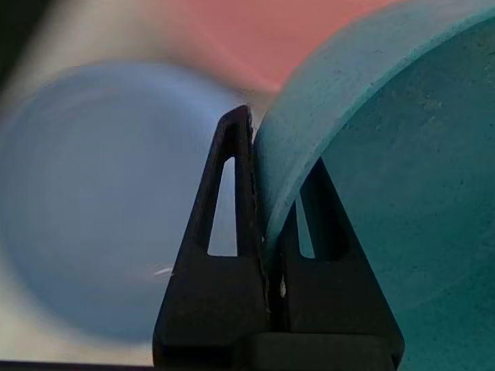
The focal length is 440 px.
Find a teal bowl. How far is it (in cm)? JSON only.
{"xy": [464, 105], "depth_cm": 15.3}
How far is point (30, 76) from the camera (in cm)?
30.1
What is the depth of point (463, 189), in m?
0.167
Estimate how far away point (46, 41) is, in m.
0.300
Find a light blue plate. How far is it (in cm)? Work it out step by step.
Pixel: (100, 153)
Edge pixels: (45, 311), (139, 63)
Size in the image = √((139 − 45)² + (311 − 63)²) = 265 px
Real size ≈ 18.8 cm
Distance = focal length × real size ÷ size in the image = 440 × 18.8 ÷ 265 = 31.2 cm
